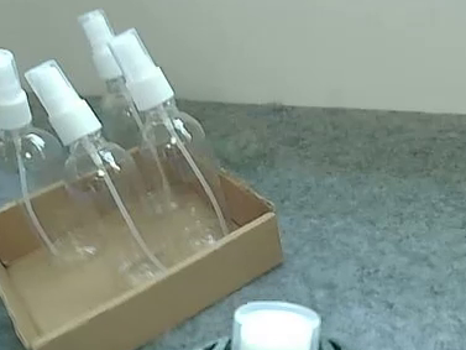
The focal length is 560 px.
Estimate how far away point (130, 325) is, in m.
0.306
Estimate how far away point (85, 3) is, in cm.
54.7
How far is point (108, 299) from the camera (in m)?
0.355
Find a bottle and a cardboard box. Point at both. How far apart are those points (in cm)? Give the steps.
Bottle: pixel (104, 179), depth ~ 31.2 cm
Cardboard box: pixel (66, 332), depth ~ 28.3 cm
Difference across the image ~ 8.1 cm
Depth difference = 31.2 - 28.3 = 2.9 cm
Straight-line distance = sqrt(difference across the image**2 + depth difference**2) = sqrt(8.1**2 + 2.9**2) = 8.6 cm
